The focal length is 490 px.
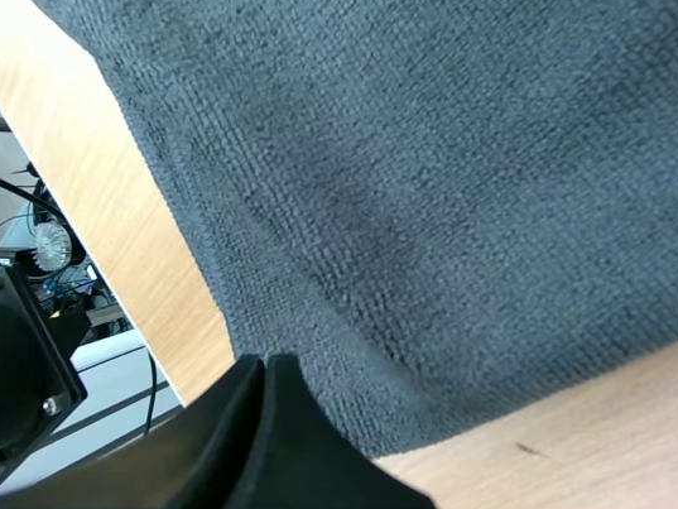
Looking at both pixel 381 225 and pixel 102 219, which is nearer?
pixel 381 225

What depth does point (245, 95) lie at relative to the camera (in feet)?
0.42

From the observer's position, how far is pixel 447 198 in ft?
0.37

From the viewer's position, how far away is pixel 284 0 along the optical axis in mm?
128

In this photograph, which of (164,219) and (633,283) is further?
(164,219)

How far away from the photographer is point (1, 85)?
0.672 ft

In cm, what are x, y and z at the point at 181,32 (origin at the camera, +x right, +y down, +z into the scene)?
(-4.5, -6.4, 13.8)

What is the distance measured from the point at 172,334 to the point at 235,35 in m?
0.11

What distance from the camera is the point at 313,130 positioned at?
0.12m

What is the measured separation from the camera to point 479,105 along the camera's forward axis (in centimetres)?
10.9

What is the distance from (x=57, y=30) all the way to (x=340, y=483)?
200mm

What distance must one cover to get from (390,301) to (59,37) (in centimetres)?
16.6

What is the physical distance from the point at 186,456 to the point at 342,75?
9.5 cm

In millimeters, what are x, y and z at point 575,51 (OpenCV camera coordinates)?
(48, -42, 101)

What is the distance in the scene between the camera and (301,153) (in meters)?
0.12

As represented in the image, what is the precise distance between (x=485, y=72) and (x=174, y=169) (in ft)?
0.29

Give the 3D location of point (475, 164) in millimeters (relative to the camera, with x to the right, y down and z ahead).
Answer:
(30, -20, 110)

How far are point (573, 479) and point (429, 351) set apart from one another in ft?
0.17

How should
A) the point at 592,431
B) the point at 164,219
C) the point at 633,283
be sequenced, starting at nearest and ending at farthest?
the point at 633,283, the point at 592,431, the point at 164,219

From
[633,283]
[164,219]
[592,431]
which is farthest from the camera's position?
[164,219]

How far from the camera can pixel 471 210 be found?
112 millimetres

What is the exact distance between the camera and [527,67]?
0.343 feet

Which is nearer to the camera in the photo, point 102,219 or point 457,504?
point 457,504
